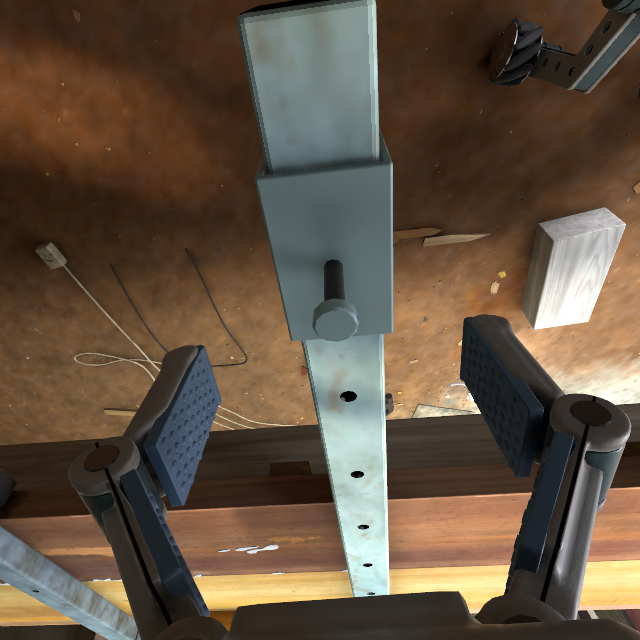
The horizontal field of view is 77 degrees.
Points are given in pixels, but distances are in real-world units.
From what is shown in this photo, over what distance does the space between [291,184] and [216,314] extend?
3.926ft

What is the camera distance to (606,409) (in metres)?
0.088

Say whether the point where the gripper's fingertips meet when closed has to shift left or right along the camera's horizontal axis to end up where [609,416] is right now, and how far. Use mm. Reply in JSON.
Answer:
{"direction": "right", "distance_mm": 57}

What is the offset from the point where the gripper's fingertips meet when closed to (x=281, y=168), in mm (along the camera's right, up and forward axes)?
(-21, 77, 27)

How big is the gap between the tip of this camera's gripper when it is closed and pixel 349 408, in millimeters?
133

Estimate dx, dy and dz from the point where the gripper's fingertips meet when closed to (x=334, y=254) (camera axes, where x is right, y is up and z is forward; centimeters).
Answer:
(0.1, 4.6, 4.7)

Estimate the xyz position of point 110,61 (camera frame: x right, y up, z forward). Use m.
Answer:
(-0.447, 0.551, 0.862)

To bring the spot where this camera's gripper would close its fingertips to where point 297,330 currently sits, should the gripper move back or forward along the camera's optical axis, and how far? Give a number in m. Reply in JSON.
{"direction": "forward", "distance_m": 0.077}

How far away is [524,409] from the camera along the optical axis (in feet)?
0.313

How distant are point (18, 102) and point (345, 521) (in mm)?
1119

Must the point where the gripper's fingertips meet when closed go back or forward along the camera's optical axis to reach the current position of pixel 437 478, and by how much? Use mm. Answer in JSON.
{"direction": "forward", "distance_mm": 317}

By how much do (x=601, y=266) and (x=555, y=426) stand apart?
120.9 centimetres

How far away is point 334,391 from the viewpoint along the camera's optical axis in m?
0.250

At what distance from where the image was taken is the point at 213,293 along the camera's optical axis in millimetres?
1257

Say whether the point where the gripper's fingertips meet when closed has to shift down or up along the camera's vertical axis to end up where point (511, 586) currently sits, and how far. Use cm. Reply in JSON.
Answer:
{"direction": "down", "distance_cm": 3.0}

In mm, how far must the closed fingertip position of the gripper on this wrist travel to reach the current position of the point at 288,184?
77

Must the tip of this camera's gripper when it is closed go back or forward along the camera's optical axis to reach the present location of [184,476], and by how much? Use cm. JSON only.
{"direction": "back", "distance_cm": 2.4}

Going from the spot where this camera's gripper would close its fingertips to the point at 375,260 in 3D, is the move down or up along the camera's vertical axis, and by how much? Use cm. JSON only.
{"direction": "up", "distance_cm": 4.3}

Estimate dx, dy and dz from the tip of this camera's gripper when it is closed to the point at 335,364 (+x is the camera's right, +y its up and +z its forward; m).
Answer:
(0.004, -0.010, 0.100)

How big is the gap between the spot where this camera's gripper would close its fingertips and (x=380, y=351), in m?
0.097
